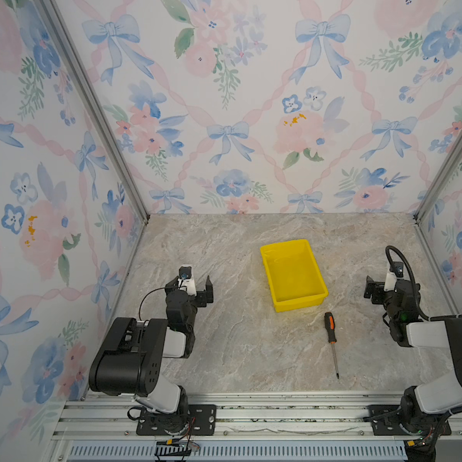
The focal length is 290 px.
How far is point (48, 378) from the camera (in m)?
0.718
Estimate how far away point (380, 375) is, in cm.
83.1
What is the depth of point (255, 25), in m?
0.754
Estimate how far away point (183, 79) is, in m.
0.847
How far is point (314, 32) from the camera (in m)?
0.763
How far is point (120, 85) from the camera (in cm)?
85.6
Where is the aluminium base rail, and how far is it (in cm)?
(245, 427), 75.1 cm
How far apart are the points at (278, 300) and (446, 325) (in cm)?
47.7
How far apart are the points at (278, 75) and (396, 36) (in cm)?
32.8
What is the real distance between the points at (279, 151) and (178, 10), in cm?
48.2
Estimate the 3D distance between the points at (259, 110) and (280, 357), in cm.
77.4
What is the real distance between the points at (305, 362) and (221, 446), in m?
0.310
